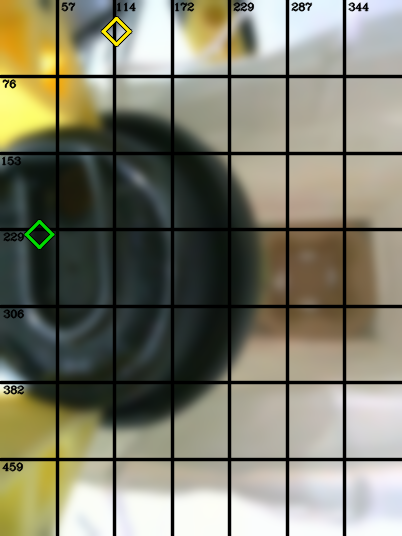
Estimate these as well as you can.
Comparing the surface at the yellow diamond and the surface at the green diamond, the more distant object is the surface at the yellow diamond.
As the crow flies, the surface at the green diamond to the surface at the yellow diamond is forty-three centimetres.
